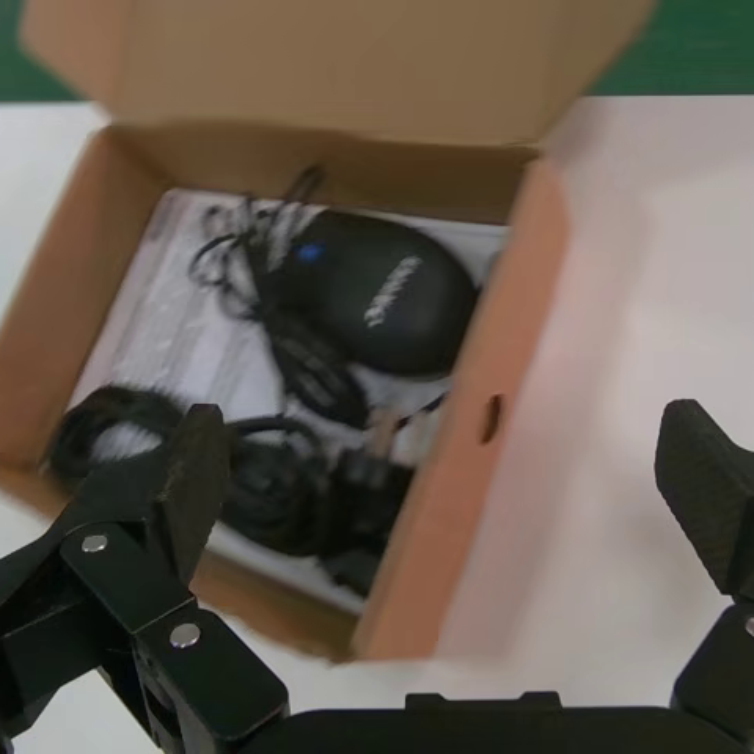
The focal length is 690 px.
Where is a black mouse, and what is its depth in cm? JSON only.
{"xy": [374, 283], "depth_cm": 26.4}
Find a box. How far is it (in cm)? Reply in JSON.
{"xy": [402, 93], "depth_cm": 26.5}
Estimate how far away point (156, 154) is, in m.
0.36
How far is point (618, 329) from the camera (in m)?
0.26
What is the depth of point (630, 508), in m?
0.24
